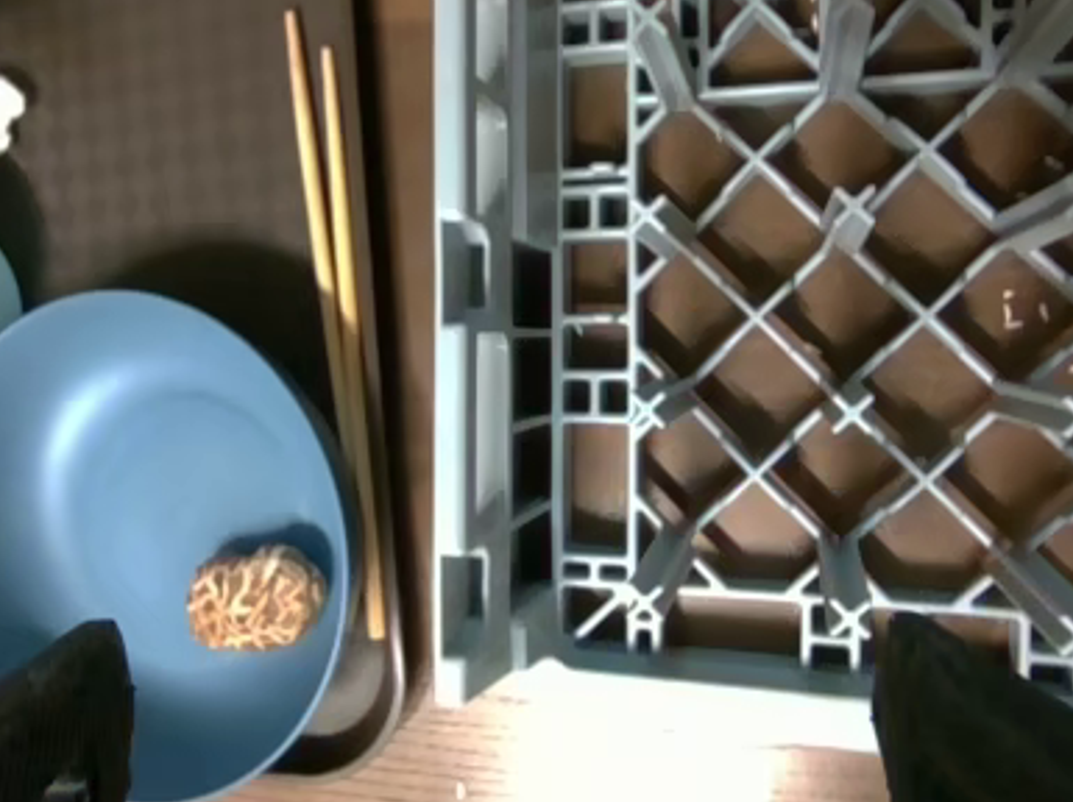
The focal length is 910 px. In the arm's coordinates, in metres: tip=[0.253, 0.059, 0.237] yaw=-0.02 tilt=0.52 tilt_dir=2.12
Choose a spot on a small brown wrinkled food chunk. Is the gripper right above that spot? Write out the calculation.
Small brown wrinkled food chunk: at (255, 602)
Spot straight below the gripper: (710, 464)
Error right in the image ≈ -0.174 m
Error up in the image ≈ -0.059 m
Image right, in the arm's axes = (cos(yaw), sin(yaw)) = (cos(-0.02), sin(-0.02)) = (1.000, -0.020)
Image up, in the arm's axes = (-sin(yaw), cos(yaw)) = (0.020, 1.000)
Move = error right * image right + error up * image up = -0.174 * (1.000, -0.020) + (-0.059) * (0.020, 1.000) = (-0.175, -0.056) m
New position = tip + move = (0.253, 0.059) + (-0.175, -0.056) = (0.078, 0.003) m
Distance to move = sqrt((-0.175)^2 + (-0.056)^2) = 0.184 m
Lined up (within 0.02 m)? 0.184 >= 0.02, so no
